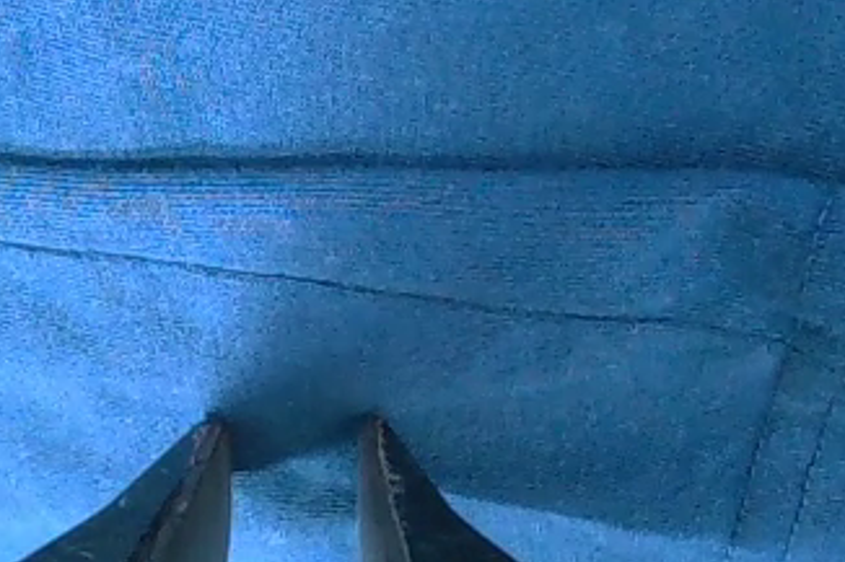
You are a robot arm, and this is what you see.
Operator: side-to-side offset of the blue cloth located at x=613, y=97 from fingertips
[centimetres] Tell me briefly.
Robot: Estimate: 3.5 centimetres to the right.
Operator: how far away is the blue cloth located at x=613, y=97 from the camera in this shot
[centimetres] Tell me briefly.
Robot: Looks like 10.5 centimetres.
